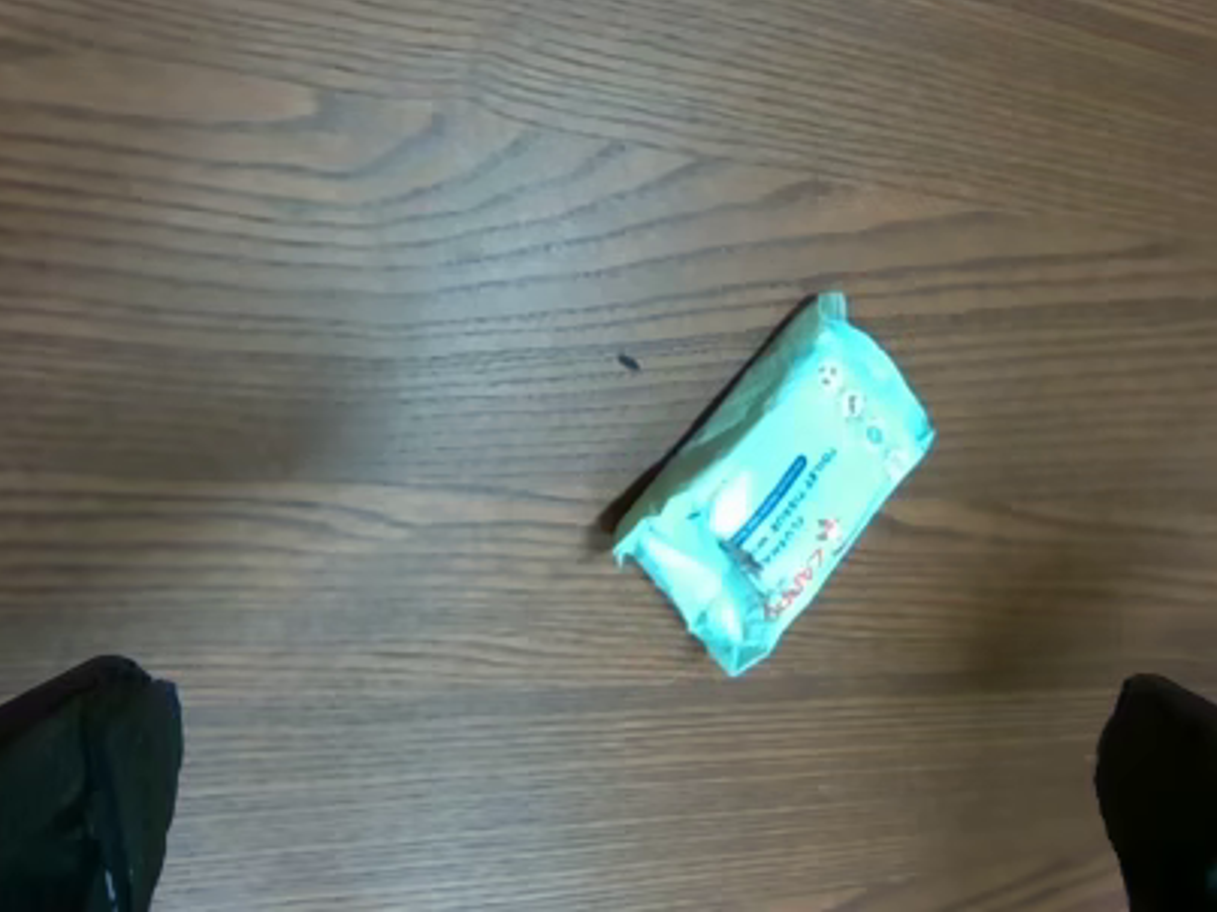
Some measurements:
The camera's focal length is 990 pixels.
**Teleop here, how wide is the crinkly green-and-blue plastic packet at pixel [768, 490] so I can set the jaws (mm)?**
It's about 68 mm across.

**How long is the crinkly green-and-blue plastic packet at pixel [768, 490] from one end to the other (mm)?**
My estimate is 121 mm.

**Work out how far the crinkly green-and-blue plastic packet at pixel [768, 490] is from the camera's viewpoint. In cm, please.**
I'd estimate 34.1 cm.

